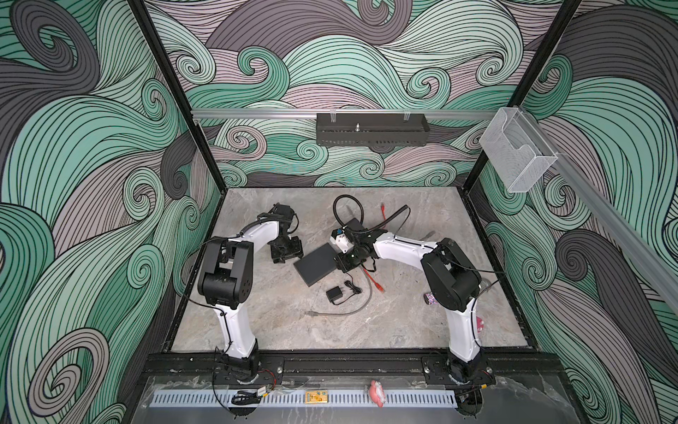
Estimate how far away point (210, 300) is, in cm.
53.0
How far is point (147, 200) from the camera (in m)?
0.78
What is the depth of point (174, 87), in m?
0.89
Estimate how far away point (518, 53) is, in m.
0.84
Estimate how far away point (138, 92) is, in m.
0.75
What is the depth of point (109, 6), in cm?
65.3
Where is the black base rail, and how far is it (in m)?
(275, 367), 0.747 m
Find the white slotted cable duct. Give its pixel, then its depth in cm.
(160, 398), 70.8 cm
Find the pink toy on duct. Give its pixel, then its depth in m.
(377, 393), 0.669 m
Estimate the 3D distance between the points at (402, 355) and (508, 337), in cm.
35.0
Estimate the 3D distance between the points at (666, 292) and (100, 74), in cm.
133.1
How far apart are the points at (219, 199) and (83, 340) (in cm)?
77.5
